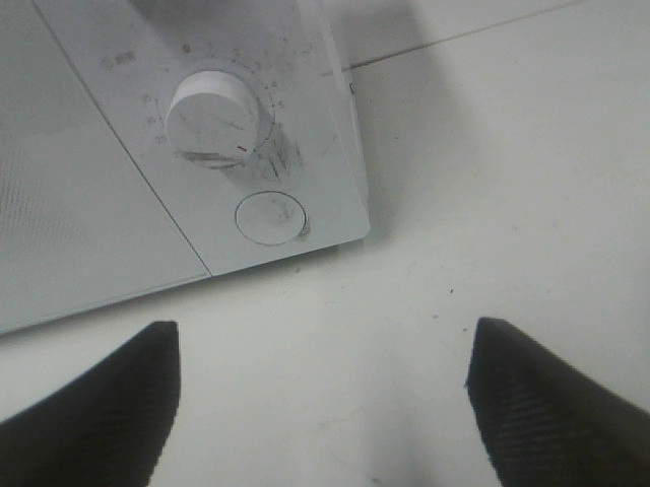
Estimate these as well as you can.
**Which is further off, the button at [269, 218] or pixel [181, 471]?**
Between pixel [181, 471] and the button at [269, 218], the one that lies farther from the camera is the button at [269, 218].

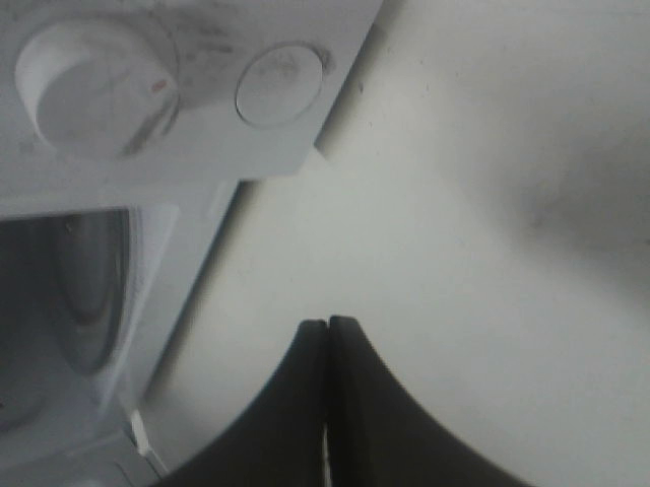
**Which is further off, pixel [602, 58] or the round button at [279, 83]?**
Between the round button at [279, 83] and pixel [602, 58], the one that lies farther from the camera is the round button at [279, 83].

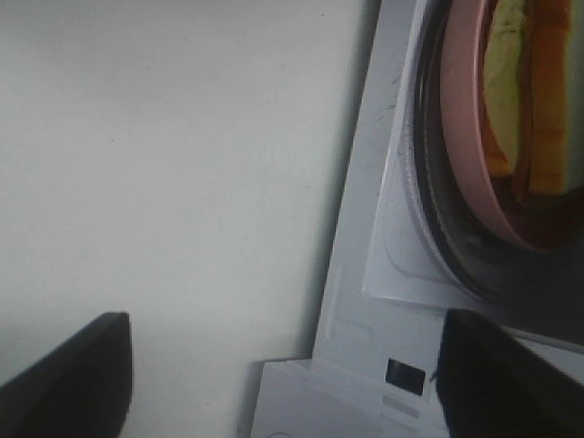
**Which is further off, pixel [131, 228] or pixel [371, 176]?**
Between pixel [371, 176] and pixel [131, 228], the one that lies farther from the camera is pixel [371, 176].

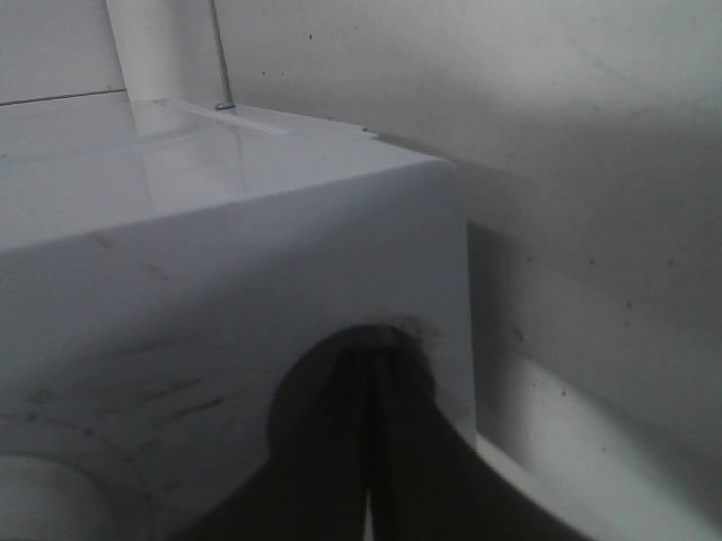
**Which is further off, the panel at [226, 249] or pixel [617, 442]?**
Between pixel [617, 442] and the panel at [226, 249], the one that lies farther from the camera is pixel [617, 442].

